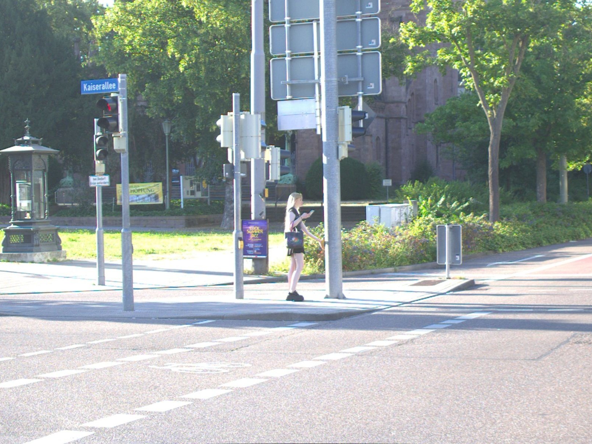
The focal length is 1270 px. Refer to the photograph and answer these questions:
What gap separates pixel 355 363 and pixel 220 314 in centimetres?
603

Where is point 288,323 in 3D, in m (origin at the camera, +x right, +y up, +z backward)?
(-0.10, -1.35, -17.00)

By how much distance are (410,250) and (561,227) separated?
49.7ft

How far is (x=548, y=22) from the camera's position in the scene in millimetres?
39749

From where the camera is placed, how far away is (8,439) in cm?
842

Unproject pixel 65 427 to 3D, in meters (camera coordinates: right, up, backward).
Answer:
(-1.58, -1.40, -8.70)

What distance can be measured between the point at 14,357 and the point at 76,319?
16.2ft

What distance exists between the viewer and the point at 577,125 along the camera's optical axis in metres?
48.9

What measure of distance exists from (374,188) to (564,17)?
34.3m

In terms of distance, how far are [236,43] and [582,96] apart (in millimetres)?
13996

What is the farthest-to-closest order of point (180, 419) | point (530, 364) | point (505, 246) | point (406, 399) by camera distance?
point (505, 246), point (530, 364), point (406, 399), point (180, 419)

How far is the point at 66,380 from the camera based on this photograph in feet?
36.6

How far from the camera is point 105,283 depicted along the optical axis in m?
27.1

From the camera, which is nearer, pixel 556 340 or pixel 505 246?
pixel 556 340

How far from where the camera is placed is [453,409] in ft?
31.0

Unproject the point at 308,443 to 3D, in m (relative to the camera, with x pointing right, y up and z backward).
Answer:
(0.08, -1.42, -8.15)

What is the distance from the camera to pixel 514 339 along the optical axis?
14501mm

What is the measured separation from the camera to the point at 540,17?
3947cm

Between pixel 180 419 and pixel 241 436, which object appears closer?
pixel 241 436

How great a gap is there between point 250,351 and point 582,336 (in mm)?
3986

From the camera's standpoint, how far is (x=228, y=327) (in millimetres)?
16460

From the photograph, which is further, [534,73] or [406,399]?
[534,73]

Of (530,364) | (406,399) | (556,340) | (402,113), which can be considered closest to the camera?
(406,399)
